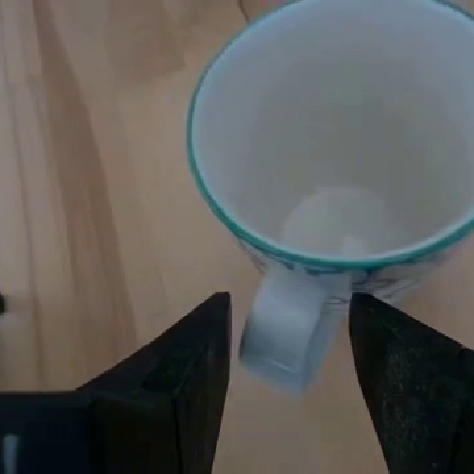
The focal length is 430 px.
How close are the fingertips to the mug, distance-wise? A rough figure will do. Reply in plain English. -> Around 7 centimetres to the mug.
